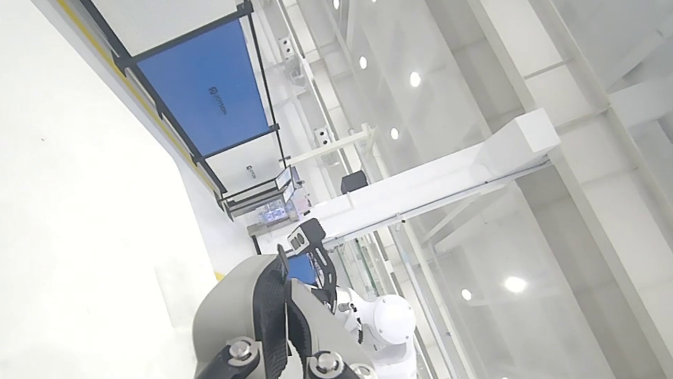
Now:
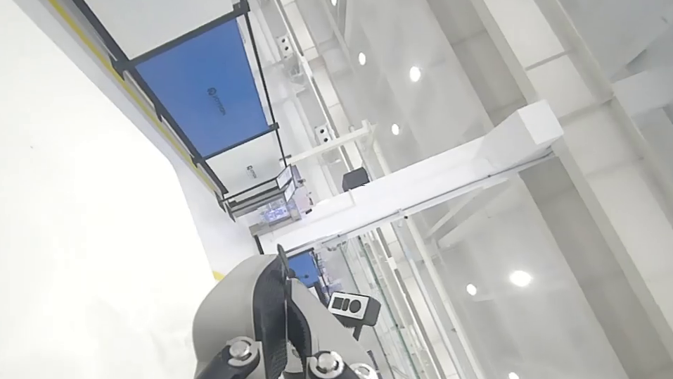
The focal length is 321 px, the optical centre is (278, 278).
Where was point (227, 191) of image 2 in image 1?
[226, 191]
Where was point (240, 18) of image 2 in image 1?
[243, 19]
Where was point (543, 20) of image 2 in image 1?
[543, 29]
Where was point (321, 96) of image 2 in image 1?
[321, 99]
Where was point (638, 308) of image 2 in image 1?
[630, 315]
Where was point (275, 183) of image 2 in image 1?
[274, 184]
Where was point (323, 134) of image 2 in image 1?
[322, 136]
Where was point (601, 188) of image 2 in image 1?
[596, 197]
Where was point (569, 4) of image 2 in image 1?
[569, 14]
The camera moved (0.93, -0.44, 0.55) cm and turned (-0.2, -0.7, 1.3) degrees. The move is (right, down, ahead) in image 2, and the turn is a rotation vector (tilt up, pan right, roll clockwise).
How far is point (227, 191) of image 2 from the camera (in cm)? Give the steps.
In image 1: (226, 191)
Lens distortion: small
With the camera's turn undone = (226, 191) rotated by (0.2, 0.7, -1.3) degrees = (228, 191)
Disparity in x = 228 − 227 = 1 px, too small to triangulate
Estimated depth ≈ 403.8 cm
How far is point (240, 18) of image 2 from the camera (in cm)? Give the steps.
In image 1: (243, 19)
Lens distortion: small
With the camera's turn undone = (243, 19) rotated by (0.2, 0.7, -1.3) degrees = (241, 18)
Disparity in x = 241 − 240 = 1 px, too small to triangulate
Estimated depth ≈ 212.8 cm
